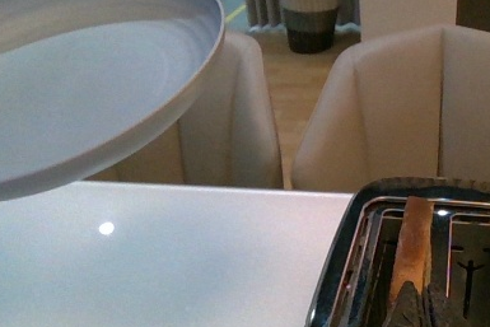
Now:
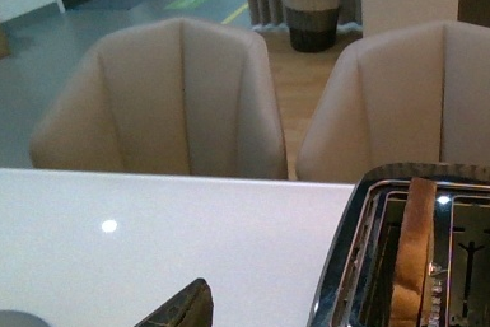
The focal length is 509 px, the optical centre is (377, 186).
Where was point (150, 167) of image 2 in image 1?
[144, 174]
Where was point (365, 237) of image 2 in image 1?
[359, 258]
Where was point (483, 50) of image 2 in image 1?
[482, 55]
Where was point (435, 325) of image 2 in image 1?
out of view
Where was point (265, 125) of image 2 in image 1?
[260, 132]
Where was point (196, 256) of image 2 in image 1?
[188, 269]
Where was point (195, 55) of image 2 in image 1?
hidden
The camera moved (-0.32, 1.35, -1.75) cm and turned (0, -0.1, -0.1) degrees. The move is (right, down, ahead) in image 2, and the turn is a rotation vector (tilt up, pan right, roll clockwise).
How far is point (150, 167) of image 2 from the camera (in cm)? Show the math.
Match in image 1: (144, 174)
Lens distortion: small
With the camera's turn undone = (144, 174) rotated by (0, 0.1, 0.1) degrees = (145, 174)
Disparity in y = 174 - 167 = 7 px, too small to triangulate
Estimated depth ≈ 100.0 cm
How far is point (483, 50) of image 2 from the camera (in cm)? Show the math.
Match in image 1: (482, 55)
Lens distortion: small
With the camera's turn undone = (482, 55) rotated by (0, 0.1, 0.1) degrees = (483, 55)
Disparity in y = 55 - 50 = 5 px, too small to triangulate
Estimated depth ≈ 87.7 cm
